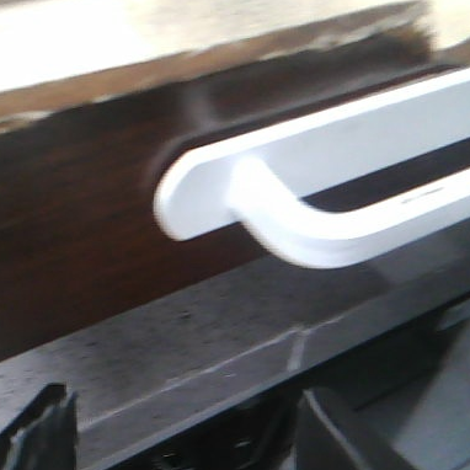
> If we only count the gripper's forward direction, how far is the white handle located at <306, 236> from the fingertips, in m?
~0.032 m
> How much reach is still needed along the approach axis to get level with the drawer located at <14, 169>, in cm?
~2.0 cm
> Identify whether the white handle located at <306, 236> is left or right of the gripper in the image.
right
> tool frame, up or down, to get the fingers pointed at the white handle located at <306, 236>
up
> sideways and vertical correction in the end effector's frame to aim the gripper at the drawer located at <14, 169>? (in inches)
1.3 in to the left and 1.8 in up
